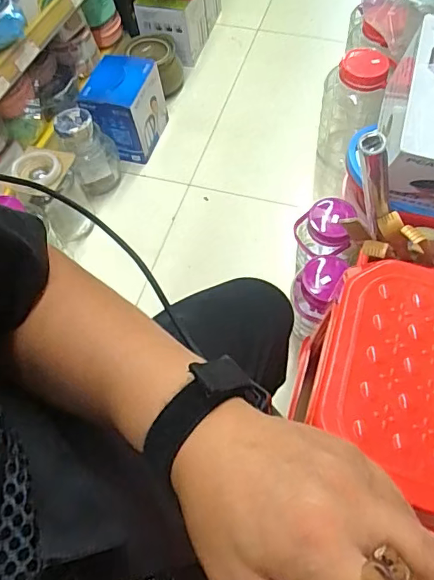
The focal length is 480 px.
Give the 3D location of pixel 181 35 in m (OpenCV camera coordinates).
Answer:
(-0.130, -0.921, 1.622)

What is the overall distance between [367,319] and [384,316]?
0.02 metres

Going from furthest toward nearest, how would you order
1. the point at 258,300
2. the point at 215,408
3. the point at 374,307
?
the point at 258,300, the point at 374,307, the point at 215,408

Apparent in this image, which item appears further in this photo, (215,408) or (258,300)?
(258,300)

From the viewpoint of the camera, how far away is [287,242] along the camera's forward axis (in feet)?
4.37

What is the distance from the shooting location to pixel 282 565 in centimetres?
22.2

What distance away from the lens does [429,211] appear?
0.98 meters

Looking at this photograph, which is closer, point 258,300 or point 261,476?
point 261,476

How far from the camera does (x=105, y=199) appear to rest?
4.667ft

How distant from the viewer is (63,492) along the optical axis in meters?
0.29

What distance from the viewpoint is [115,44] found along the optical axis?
1528mm

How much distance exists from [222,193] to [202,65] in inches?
24.33

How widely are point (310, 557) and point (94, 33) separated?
160.7cm

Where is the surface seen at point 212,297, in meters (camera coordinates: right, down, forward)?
(-0.005, 0.005, 0.688)

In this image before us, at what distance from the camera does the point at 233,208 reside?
1408 millimetres

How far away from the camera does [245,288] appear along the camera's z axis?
2.273ft

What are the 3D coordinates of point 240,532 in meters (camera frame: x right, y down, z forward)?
(0.012, 0.102, 0.233)

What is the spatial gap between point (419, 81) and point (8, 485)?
2.649 feet

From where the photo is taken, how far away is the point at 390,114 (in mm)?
936

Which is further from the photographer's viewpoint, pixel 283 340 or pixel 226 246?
pixel 226 246

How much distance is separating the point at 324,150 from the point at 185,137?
20.45 inches

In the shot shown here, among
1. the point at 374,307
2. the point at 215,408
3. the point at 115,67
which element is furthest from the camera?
the point at 115,67

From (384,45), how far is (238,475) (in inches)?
51.77
